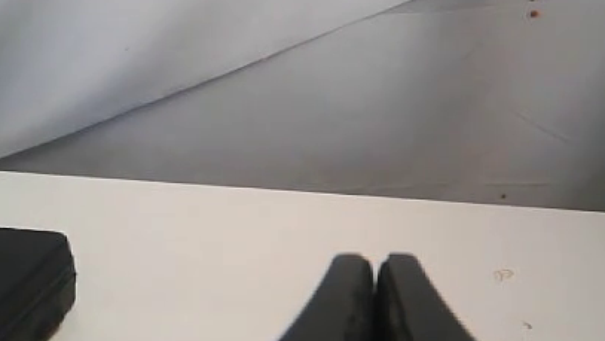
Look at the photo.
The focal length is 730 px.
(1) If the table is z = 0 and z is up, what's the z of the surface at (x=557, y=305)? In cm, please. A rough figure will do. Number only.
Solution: 0
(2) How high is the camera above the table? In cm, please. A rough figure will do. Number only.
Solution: 32
